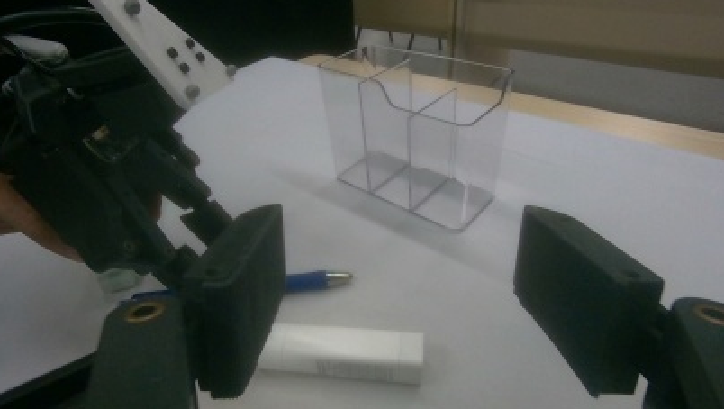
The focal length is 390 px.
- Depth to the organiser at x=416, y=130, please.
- 25.3 centimeters
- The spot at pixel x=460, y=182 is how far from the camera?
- 25.5 centimeters
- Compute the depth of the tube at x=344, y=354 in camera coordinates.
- 19.1 centimeters
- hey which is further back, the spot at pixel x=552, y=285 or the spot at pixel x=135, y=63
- the spot at pixel x=135, y=63
